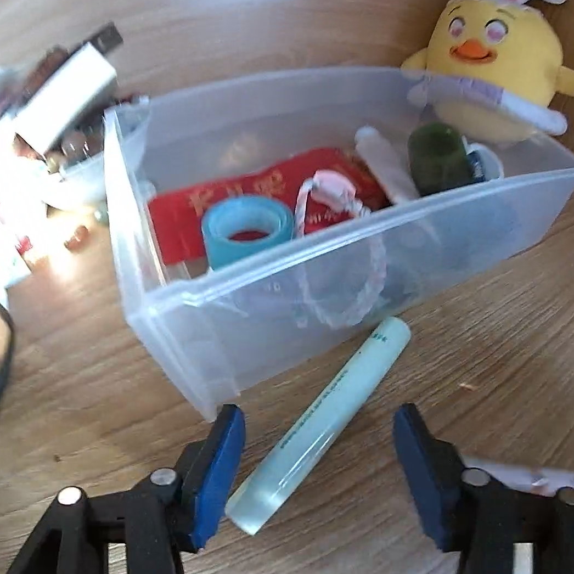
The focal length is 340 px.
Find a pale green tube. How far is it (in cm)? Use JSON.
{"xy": [364, 362], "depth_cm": 13.7}
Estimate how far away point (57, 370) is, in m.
0.135
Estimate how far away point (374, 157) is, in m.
0.205
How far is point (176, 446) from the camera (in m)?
0.124
